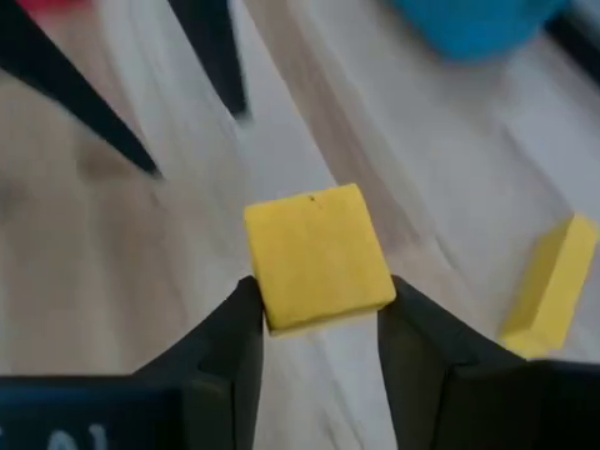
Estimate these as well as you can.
Input: How far off are the gripper fingertips from the yellow cube at pixel (316, 255)?
1: 18 mm 2: 32 mm
Output: 1
